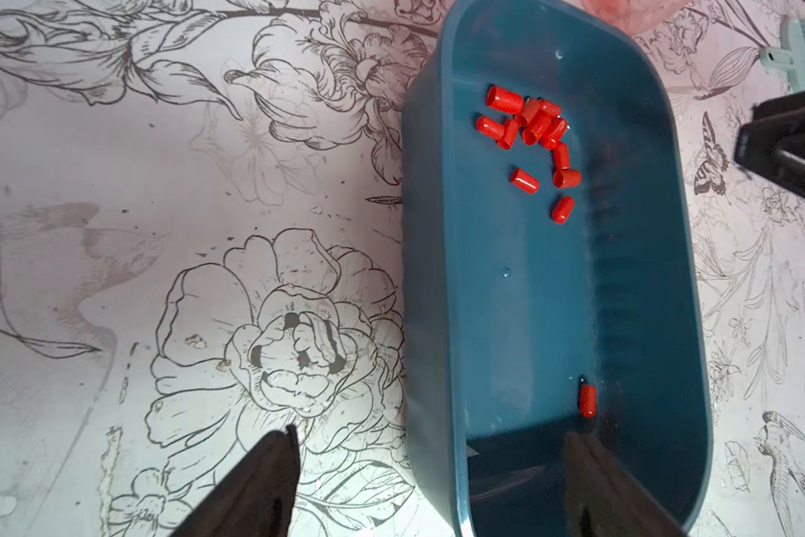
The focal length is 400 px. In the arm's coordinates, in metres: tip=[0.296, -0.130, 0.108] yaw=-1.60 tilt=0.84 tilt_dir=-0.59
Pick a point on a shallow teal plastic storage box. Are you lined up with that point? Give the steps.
Shallow teal plastic storage box: at (536, 302)
Where the gripper would land, going straight down: (320, 396)
Gap right in the image ~ 0.129 m
Gap up in the image ~ 0.041 m
Image right, in the arm's axes = (cos(yaw), sin(yaw)) = (cos(-1.60), sin(-1.60)) = (-0.029, -1.000)
Image up, in the arm's axes = (-sin(yaw), cos(yaw)) = (1.000, -0.029)
Move = gap right * image right + gap up * image up = 0.129 * (-0.029, -1.000) + 0.041 * (1.000, -0.029) = (0.037, -0.130) m
New position = tip + move = (0.296, -0.130) + (0.037, -0.130) = (0.333, -0.260) m
Distance to move = sqrt(0.037**2 + (-0.130)**2) = 0.135 m
Lined up (within 0.02 m)? 0.135 >= 0.02, so no
